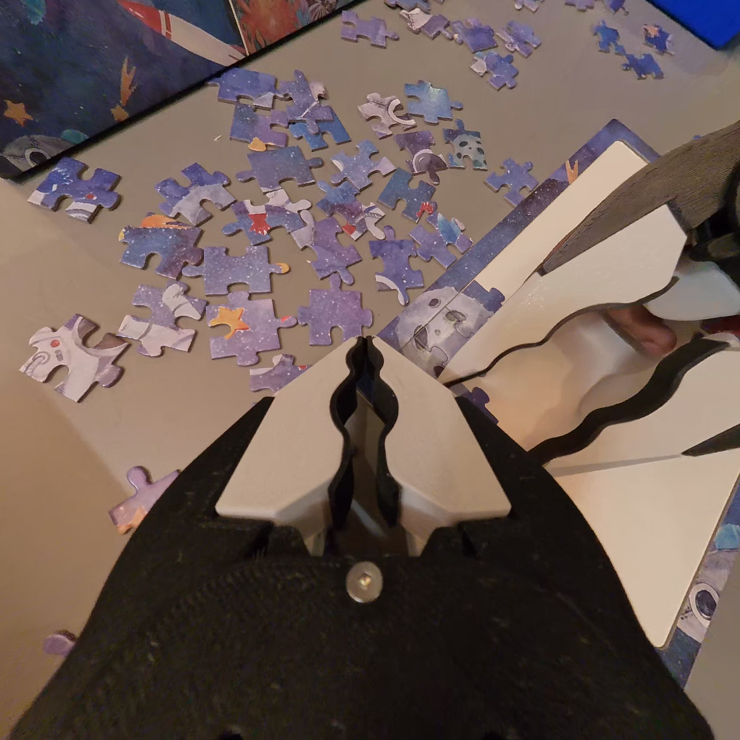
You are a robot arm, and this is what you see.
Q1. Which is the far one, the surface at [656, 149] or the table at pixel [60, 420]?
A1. the surface at [656, 149]

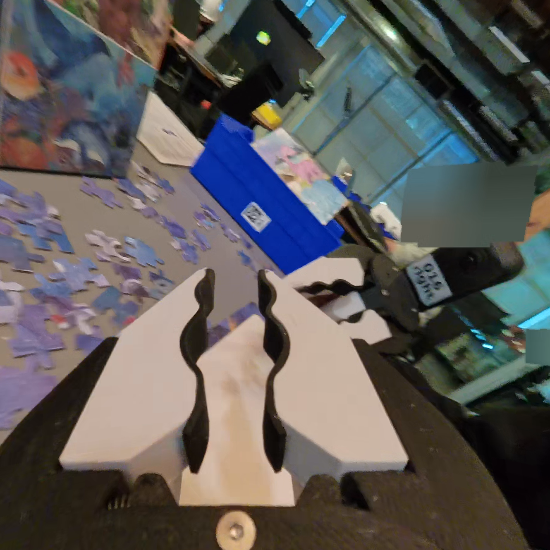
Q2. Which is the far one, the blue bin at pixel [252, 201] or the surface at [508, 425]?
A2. the blue bin at pixel [252, 201]

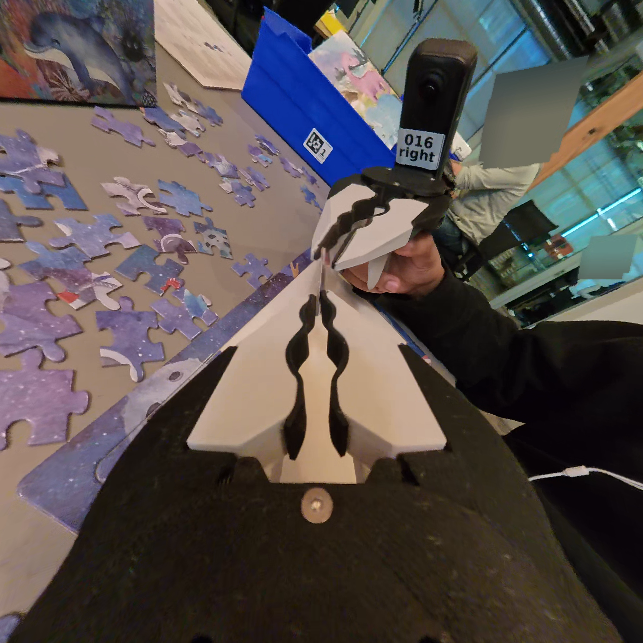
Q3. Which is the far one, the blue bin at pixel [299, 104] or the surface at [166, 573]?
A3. the blue bin at pixel [299, 104]

